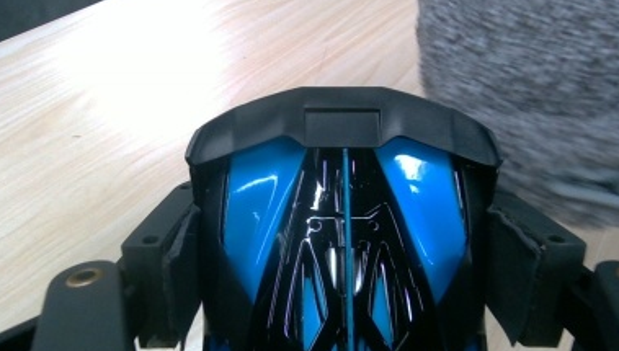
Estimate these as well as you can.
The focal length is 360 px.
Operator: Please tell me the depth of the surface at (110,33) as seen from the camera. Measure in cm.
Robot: 28.0 centimeters
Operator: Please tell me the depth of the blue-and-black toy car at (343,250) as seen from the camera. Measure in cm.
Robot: 7.2 centimeters
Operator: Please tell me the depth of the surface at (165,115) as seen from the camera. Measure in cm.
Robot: 23.3 centimeters
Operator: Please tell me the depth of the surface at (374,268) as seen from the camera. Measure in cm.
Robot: 7.2 centimeters
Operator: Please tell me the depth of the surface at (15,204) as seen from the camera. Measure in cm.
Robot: 19.1 centimeters
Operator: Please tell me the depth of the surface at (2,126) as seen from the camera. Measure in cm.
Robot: 22.1 centimeters
